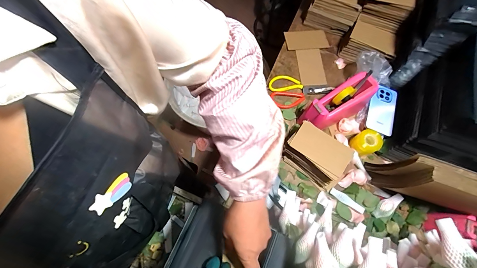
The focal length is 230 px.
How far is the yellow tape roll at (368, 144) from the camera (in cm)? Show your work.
Endpoints: (355, 150), (380, 134)
True size ≈ 8.1 cm
Size in pixels = √((380 - 355)² + (150 - 134)²) = 30 px
Depth = focal length × true size / size in pixels = 230 × 8.1 / 30 = 62.1 cm
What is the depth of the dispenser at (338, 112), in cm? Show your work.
Endpoints: (299, 123), (373, 78)
True size ≈ 23.8 cm
Size in pixels = √((373 - 299)² + (123 - 78)²) = 87 px
Depth = focal length × true size / size in pixels = 230 × 23.8 / 87 = 62.9 cm
